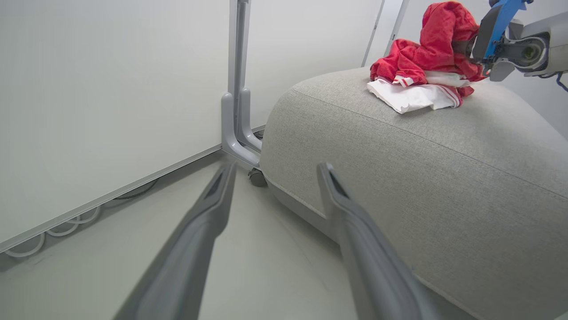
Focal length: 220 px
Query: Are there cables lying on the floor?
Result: Yes, there are cables on the floor.
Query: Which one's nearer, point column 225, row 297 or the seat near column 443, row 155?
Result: The seat near column 443, row 155.
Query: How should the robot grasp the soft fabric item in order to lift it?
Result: Pinch a fold and lift gently.
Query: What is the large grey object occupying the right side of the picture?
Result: An upholstered seat.
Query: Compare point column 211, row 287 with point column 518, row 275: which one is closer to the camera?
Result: Point column 518, row 275.
